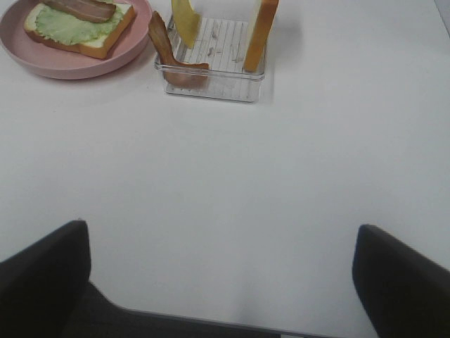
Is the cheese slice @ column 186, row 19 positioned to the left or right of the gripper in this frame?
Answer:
Going by the photo, left.
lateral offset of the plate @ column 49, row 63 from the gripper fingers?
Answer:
Maybe 22.5 cm left.
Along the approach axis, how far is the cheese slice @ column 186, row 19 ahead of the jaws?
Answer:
43.8 cm along the approach axis.
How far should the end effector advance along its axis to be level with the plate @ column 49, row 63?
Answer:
Still 38.7 cm.
